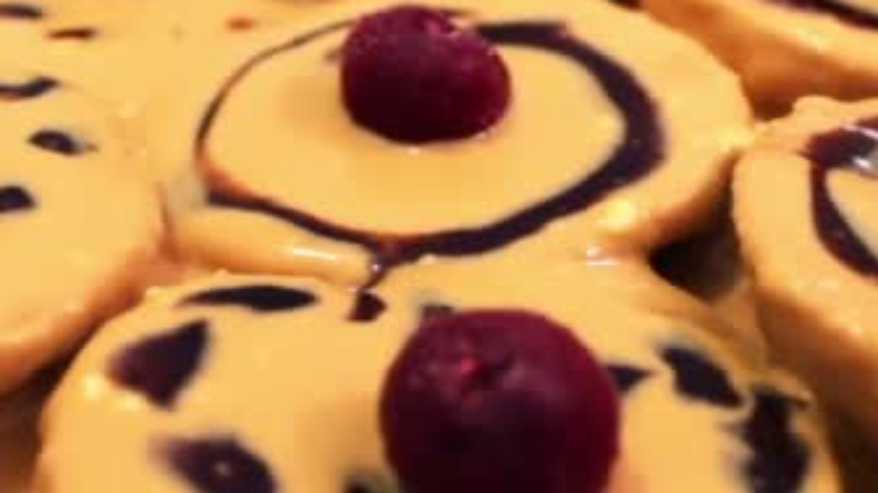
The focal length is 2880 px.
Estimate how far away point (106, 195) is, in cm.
28.0
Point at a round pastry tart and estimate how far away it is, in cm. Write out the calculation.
Position in the image: (446, 135)
Opposite edges: (158, 156), (745, 108)
Apparent size = √((745 − 158)² + (156 − 108)²) = 589 px
Physical size ≈ 5.9 cm
Depth = focal length × physical size / apparent size = 2880 × 5.9 / 589 = 28.8 cm
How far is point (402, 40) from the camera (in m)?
0.286
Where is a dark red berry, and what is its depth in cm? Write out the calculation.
Position in the image: (499, 423)
Opposite edges: (389, 371), (609, 473)
Apparent size = √((609 − 389)² + (473 − 371)²) = 242 px
Physical size ≈ 2.0 cm
Depth = focal length × physical size / apparent size = 2880 × 2.0 / 242 = 23.8 cm
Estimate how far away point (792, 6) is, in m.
0.312
